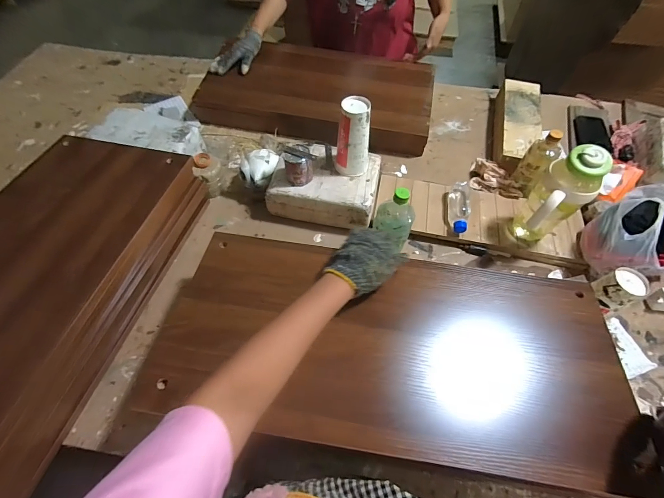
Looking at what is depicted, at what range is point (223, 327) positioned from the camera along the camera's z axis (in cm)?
52.8

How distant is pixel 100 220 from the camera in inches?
23.86

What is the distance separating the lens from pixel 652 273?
67.2cm

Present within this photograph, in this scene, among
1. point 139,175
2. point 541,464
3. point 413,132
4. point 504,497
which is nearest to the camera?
point 541,464

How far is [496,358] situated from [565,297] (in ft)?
0.63

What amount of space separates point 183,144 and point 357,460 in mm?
837

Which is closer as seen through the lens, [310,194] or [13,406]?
[13,406]

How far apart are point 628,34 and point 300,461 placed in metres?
2.03

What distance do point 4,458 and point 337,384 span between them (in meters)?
0.46

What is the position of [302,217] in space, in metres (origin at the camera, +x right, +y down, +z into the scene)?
(-0.076, -0.079, 0.814)

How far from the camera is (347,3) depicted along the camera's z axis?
104.1 cm

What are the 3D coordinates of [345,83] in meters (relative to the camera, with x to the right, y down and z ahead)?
(0.045, -0.560, 1.085)

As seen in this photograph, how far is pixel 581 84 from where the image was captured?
5.719 ft

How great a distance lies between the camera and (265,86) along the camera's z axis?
100.8 centimetres

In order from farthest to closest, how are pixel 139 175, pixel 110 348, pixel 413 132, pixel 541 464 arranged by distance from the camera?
pixel 413 132 > pixel 139 175 > pixel 110 348 > pixel 541 464

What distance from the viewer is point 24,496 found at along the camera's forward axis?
498mm

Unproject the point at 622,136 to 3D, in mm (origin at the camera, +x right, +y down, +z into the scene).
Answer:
(943, -366, 1043)

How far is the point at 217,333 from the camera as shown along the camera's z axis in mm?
524

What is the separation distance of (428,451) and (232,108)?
1.00 meters

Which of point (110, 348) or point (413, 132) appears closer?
point (110, 348)

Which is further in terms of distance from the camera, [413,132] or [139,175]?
[413,132]

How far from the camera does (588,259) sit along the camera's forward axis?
30.37 inches

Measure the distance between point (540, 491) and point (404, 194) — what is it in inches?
21.89
